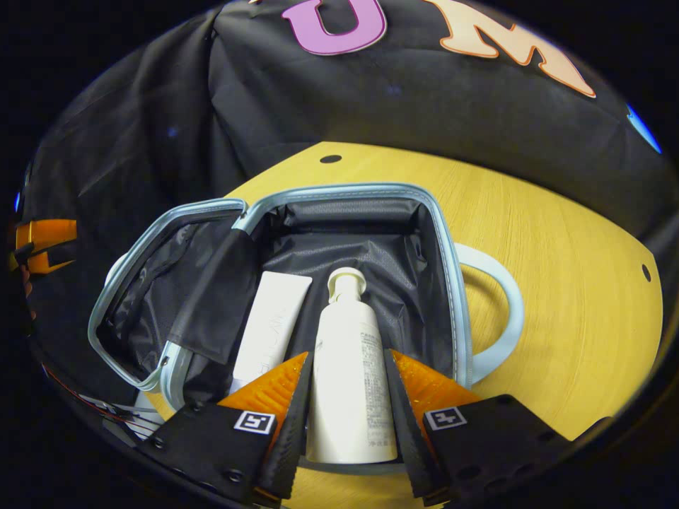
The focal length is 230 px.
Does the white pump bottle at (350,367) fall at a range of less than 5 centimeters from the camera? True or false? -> False
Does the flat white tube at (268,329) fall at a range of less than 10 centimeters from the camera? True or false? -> False
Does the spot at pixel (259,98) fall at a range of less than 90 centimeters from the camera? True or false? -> True
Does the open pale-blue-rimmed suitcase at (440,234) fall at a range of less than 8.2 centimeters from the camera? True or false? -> False
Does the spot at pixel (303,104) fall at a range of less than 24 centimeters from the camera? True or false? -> False
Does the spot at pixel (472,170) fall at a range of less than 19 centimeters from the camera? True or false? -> False
